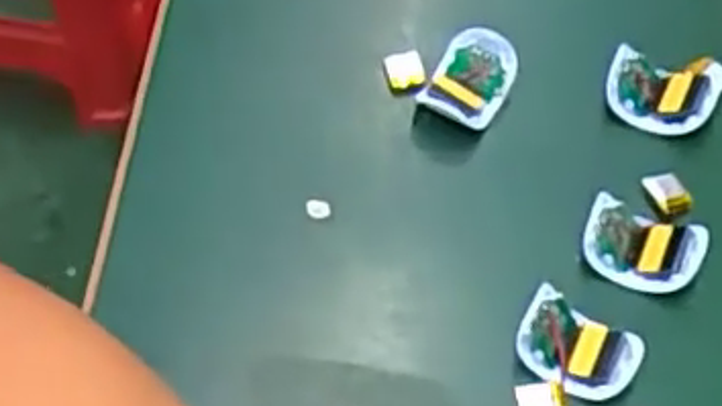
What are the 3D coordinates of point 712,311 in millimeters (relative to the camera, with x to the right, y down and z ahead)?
(131, 41, 460)

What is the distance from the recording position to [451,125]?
494 millimetres

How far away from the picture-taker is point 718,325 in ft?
1.50

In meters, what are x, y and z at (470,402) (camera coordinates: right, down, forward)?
(0.038, 0.072, 0.426)

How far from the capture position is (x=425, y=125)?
0.50m

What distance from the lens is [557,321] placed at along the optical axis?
43.8 cm

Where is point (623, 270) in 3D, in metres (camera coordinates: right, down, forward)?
(0.098, 0.026, 0.459)

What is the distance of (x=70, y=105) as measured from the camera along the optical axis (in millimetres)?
1360

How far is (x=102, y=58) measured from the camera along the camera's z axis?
1.29m

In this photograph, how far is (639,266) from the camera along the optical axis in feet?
1.52

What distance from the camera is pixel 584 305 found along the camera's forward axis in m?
0.46

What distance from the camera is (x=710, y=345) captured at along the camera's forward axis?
451 millimetres
